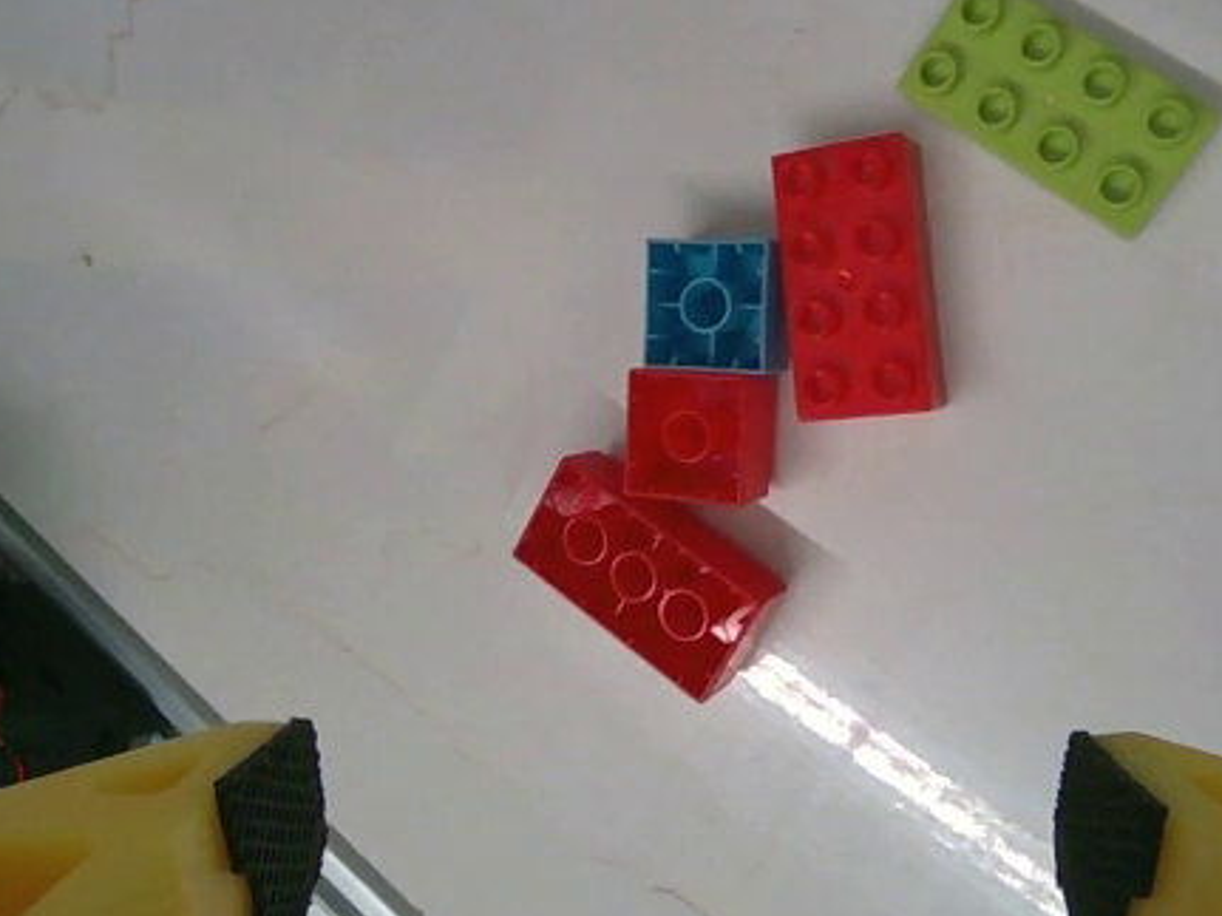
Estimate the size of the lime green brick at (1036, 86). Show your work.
Actual size: about 6.3 cm
Opposite edges: (939, 24), (1178, 177)
Size in the image = sqrt((1178 - 939)^2 + (177 - 24)^2) = 284 px
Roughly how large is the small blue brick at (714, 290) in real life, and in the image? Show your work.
Actual size: about 3.0 cm
Opposite edges: (714, 242), (714, 367)
Size in the image = 367 - 242 = 125 px
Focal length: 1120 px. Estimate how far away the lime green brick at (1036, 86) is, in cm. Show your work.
Distance = focal length * actual size / size in the image = 1120 * 6.3 / 284 = 24.8 cm
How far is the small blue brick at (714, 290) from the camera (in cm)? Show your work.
Distance = focal length * actual size / size in the image = 1120 * 3.0 / 125 = 26.9 cm
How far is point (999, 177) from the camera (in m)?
0.260
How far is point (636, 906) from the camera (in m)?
0.309
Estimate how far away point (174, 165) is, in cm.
37.1
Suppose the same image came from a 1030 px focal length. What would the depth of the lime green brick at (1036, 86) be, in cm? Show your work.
Distance = focal length * actual size / size in the image = 1030 * 6.3 / 284 = 22.8 cm
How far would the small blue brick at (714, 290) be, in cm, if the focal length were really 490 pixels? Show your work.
Distance = focal length * actual size / size in the image = 490 * 3.0 / 125 = 11.8 cm
